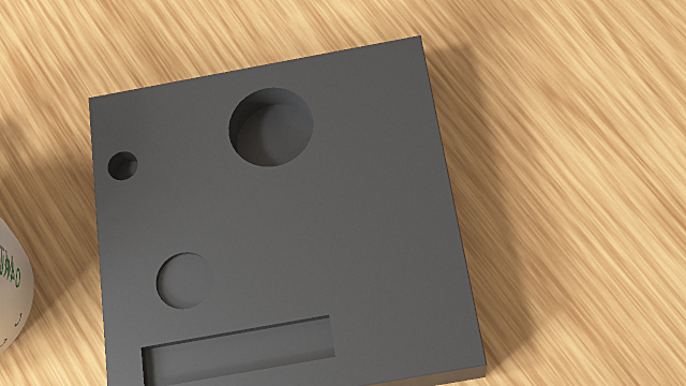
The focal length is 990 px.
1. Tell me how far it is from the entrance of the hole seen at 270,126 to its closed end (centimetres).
1.8
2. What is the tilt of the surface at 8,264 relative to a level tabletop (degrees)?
85
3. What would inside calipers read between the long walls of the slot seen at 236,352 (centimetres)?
1.7
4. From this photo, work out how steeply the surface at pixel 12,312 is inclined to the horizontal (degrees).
82
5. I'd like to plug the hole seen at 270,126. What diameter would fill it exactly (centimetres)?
3.7
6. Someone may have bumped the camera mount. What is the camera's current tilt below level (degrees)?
70
